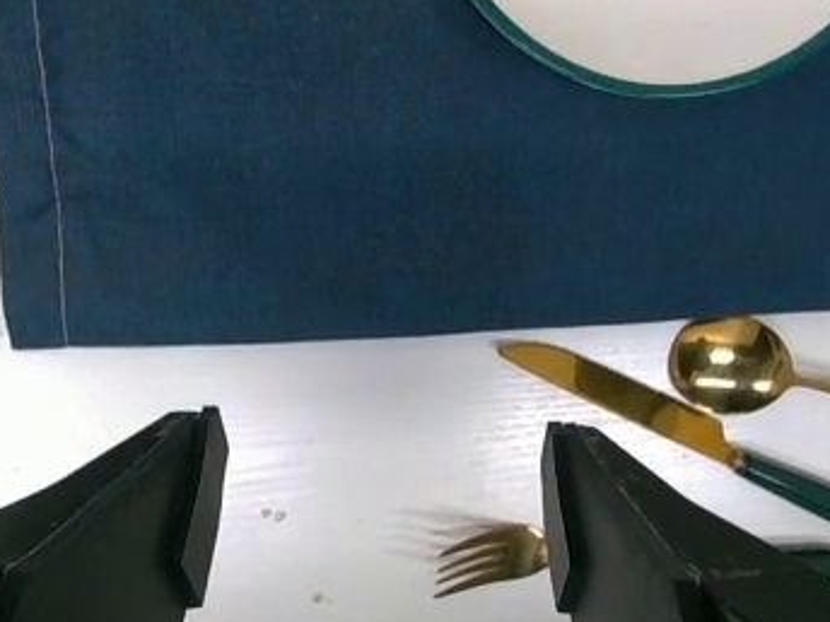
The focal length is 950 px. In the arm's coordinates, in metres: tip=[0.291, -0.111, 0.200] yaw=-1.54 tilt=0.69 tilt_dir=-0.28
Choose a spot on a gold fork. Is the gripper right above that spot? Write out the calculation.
Gold fork: pixel (486, 555)
Going straight down, the gripper lands at: (272, 260)
Offset right in the picture ~ 0.081 m
Offset up in the picture ~ -0.123 m
Picture right, in the arm's axes = (cos(yaw), sin(yaw)) = (cos(-1.54), sin(-1.54)) = (0.031, -1.000)
Picture up, in the arm's axes = (-sin(yaw), cos(yaw)) = (1.000, 0.031)
Move = offset right * picture right + offset up * picture up = 0.081 * (0.031, -1.000) + (-0.123) * (1.000, 0.031) = (-0.120, -0.085) m
Goal = tip + move = (0.291, -0.111) + (-0.120, -0.085) = (0.171, -0.196) m
Length of the move = sqrt((-0.120)**2 + (-0.085)**2) = 0.147 m
Lined up (within 0.02 m)? 0.147 >= 0.02, so no
